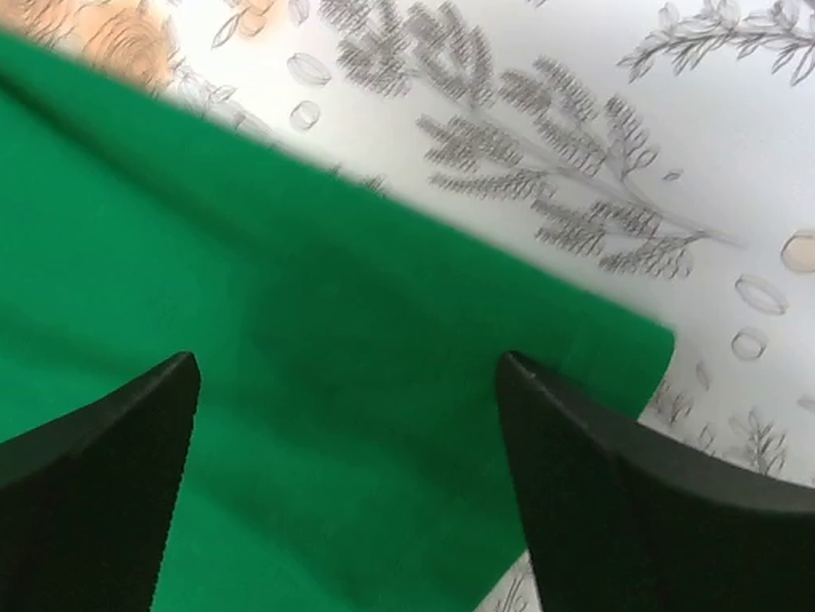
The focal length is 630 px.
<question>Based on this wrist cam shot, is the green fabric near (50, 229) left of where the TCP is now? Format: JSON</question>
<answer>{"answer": true}</answer>
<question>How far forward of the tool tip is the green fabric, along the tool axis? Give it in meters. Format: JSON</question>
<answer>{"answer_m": 0.052}</answer>
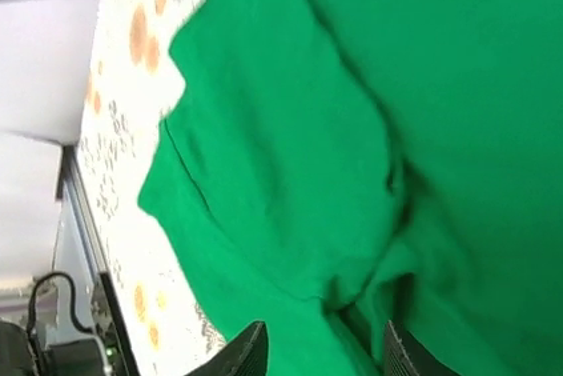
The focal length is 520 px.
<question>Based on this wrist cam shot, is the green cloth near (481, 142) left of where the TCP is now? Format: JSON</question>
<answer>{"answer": false}</answer>
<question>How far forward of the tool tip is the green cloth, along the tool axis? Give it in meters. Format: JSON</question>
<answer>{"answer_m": 0.049}</answer>
